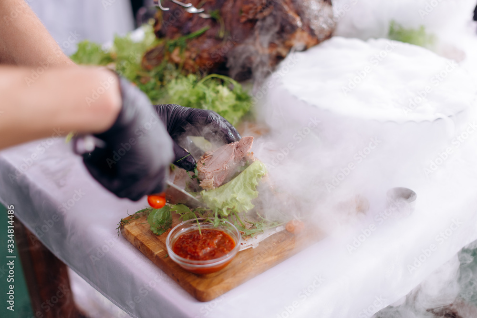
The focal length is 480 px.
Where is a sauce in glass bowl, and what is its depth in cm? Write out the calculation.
Pixel: (202, 245)
Endpoints: (166, 247), (240, 242)
Size in pixels = sqrt((240 - 166)**2 + (247 - 242)**2) = 74 px
Actual size ~ 8.8 cm
Distance from the camera = focal length * actual size / size in pixels = 480 * 8.8 / 74 = 57.1 cm
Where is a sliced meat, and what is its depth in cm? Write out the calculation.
Pixel: (223, 163)
Endpoints: (200, 181), (253, 140)
Size in pixels = sqrt((253 - 200)**2 + (181 - 140)**2) = 67 px
Actual size ~ 8.9 cm
Distance from the camera = focal length * actual size / size in pixels = 480 * 8.9 / 67 = 63.8 cm
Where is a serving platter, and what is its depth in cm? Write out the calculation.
Pixel: (225, 275)
Endpoints: (121, 233), (323, 238)
Size in pixels = sqrt((323 - 121)**2 + (238 - 233)**2) = 202 px
Actual size ~ 24.5 cm
Distance from the camera = focal length * actual size / size in pixels = 480 * 24.5 / 202 = 58.2 cm
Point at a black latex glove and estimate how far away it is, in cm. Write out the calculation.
Pixel: (132, 149)
Endpoints: (127, 196), (139, 90)
Size in pixels = sqrt((139 - 127)**2 + (196 - 90)**2) = 107 px
Actual size ~ 10.7 cm
Distance from the camera = focal length * actual size / size in pixels = 480 * 10.7 / 107 = 48.0 cm
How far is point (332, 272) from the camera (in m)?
0.568
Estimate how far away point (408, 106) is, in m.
0.695
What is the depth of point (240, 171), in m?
0.659
